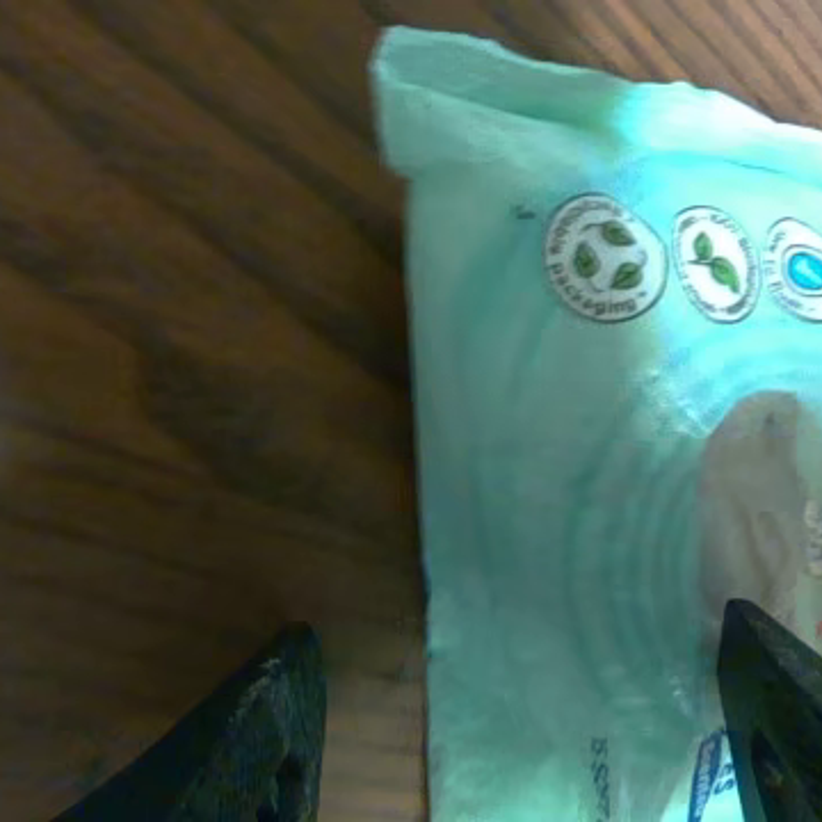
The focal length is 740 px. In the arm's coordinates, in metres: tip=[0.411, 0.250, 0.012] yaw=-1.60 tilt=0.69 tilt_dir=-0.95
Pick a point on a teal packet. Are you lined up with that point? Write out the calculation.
Teal packet: pixel (649, 229)
Going straight down, the gripper lands at: (479, 669)
Error right in the picture ≈ 0.015 m
Error up in the picture ≈ 0.057 m
Picture right, in the arm's axes = (cos(yaw), sin(yaw)) = (cos(-1.60), sin(-1.60)) = (-0.029, -1.000)
Picture up, in the arm's axes = (-sin(yaw), cos(yaw)) = (1.000, -0.029)
Move = error right × picture right + error up × picture up = 0.015 × (-0.029, -1.000) + 0.057 × (1.000, -0.029) = (0.057, -0.017) m
New position = tip + move = (0.411, 0.250) + (0.057, -0.017) = (0.468, 0.233) m
Length of the move = √(0.057² + (-0.017)²) = 0.059 m
Lined up (within 0.02 m)? 0.059 ≥ 0.02, so no
